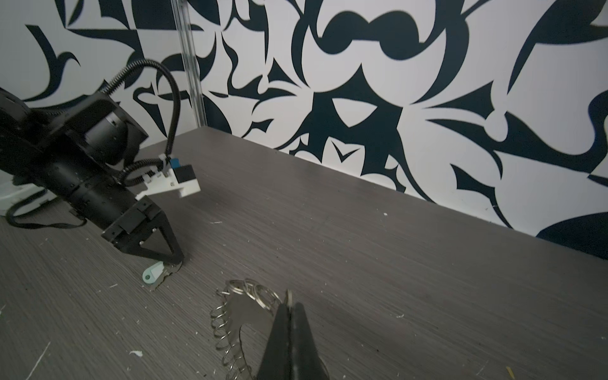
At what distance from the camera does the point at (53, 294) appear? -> 11.9 inches
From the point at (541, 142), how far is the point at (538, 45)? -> 6.2 inches
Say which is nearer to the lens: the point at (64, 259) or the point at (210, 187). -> the point at (64, 259)
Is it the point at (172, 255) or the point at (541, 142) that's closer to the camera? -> the point at (172, 255)
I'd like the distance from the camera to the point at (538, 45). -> 13.8 inches
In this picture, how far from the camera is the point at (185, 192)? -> 13.6 inches
